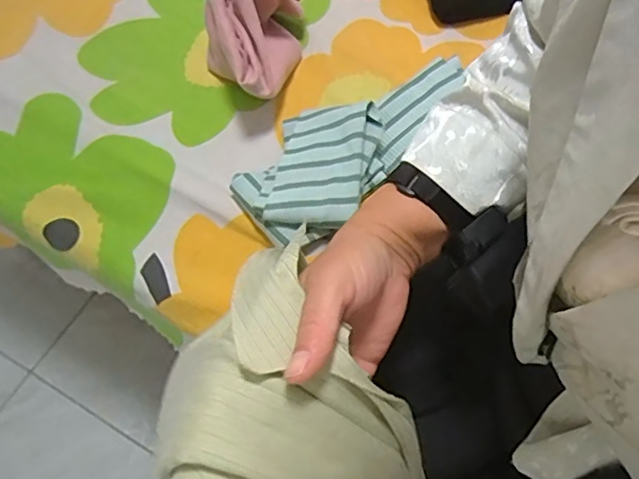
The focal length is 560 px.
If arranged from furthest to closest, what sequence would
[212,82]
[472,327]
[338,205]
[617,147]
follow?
1. [212,82]
2. [338,205]
3. [472,327]
4. [617,147]

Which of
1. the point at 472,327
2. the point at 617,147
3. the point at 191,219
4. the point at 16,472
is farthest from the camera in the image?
the point at 16,472

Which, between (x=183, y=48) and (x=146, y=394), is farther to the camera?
(x=146, y=394)

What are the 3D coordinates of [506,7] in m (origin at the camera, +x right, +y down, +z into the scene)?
(0.258, -0.320, 0.726)

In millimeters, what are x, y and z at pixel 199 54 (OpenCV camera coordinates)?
(-157, -247, 750)

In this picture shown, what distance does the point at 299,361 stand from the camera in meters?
0.275

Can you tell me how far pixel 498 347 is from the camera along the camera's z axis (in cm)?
40.9

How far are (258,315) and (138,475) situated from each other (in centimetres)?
89.1

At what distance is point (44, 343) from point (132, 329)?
0.158 metres

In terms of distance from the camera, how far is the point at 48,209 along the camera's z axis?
0.689 m

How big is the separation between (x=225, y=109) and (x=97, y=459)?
28.10 inches

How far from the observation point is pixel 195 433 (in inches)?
10.90

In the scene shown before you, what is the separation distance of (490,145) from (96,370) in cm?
97.4

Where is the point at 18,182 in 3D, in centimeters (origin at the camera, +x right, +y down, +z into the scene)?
(-35.1, -7.1, 71.0)

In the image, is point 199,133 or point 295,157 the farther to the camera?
point 199,133

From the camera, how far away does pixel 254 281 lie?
1.053ft

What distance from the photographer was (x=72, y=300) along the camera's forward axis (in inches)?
47.12

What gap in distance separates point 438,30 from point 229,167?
0.339 metres

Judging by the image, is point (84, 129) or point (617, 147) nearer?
point (617, 147)

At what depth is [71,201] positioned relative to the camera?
683 mm

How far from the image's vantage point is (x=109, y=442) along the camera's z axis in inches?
43.18

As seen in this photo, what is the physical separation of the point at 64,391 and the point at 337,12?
81.9 centimetres

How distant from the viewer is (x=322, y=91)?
27.95 inches
